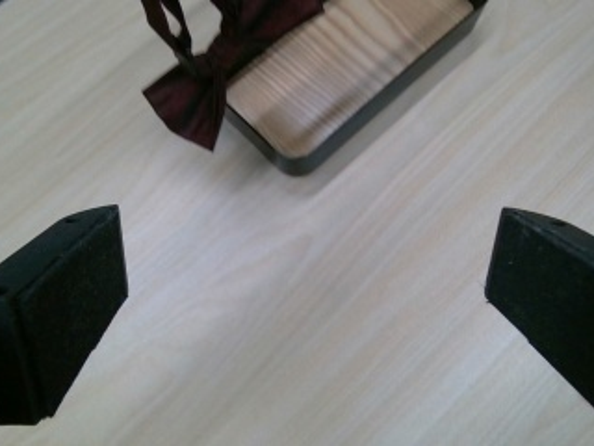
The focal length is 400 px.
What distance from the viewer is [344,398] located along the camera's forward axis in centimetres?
24.1

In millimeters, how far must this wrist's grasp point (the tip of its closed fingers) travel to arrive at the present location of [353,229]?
164

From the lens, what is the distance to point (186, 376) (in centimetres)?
24.9

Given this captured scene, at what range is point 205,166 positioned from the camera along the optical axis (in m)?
0.29

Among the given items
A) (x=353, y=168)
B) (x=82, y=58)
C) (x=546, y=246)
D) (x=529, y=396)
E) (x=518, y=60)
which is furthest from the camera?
(x=82, y=58)

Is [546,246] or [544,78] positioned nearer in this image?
[546,246]

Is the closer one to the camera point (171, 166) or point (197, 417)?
point (197, 417)

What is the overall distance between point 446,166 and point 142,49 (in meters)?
0.26

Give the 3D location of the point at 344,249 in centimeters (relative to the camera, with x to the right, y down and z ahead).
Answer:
(3.1, 1.8, 27.0)

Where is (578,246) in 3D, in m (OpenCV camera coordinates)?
(0.052, 0.004, 0.077)

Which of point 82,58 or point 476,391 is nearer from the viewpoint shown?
point 476,391

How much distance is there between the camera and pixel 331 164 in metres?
0.29

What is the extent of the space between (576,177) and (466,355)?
14.3 centimetres

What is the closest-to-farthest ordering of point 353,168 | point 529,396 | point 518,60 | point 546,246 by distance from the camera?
point 546,246
point 529,396
point 353,168
point 518,60

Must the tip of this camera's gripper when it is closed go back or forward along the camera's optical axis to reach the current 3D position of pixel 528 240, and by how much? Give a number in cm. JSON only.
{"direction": "back", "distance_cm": 2.5}

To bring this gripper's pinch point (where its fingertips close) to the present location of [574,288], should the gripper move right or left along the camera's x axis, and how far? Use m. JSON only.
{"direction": "right", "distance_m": 0.046}

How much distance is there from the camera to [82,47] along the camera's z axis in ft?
1.10

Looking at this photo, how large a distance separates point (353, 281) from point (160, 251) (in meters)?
0.13

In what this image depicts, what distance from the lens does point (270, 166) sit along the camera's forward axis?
0.954 feet

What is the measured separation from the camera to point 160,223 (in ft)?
0.92

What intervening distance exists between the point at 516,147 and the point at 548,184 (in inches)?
1.28

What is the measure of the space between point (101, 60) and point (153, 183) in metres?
0.13

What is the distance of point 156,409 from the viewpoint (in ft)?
0.80

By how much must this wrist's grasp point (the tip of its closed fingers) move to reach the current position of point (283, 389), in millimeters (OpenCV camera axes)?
(-14, 95, 131)

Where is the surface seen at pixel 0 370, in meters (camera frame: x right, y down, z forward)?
(-0.046, 0.023, 0.060)

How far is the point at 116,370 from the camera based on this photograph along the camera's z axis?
0.825 feet

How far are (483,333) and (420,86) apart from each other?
0.18m
